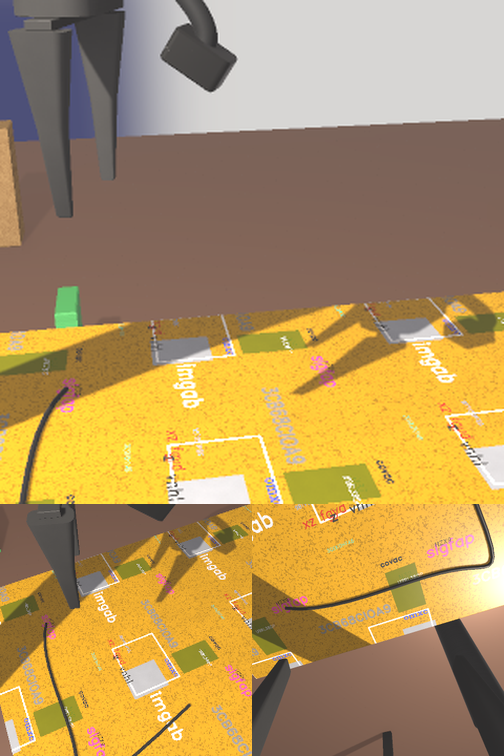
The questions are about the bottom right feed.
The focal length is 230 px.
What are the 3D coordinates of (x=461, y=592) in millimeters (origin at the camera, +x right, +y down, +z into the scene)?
(129, -57, 364)

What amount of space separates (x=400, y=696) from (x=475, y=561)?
1.336 metres

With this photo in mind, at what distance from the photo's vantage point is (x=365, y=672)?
1.432 m

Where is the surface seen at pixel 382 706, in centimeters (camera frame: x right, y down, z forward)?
(3.1, 53.7, 161.4)

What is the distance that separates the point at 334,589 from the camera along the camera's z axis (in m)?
0.357

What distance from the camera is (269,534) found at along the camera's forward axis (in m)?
0.311

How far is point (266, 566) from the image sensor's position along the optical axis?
1.099ft

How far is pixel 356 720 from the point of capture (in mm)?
1696

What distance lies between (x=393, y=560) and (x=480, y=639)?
1.123m

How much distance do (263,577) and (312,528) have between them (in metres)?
0.109

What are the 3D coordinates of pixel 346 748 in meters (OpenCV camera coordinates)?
(-0.259, 0.973, 1.895)

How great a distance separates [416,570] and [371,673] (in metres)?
1.155

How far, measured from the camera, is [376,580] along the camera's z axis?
0.350 meters

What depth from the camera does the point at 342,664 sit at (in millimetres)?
1396

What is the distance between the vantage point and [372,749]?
6.254 feet

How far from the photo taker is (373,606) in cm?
37.4
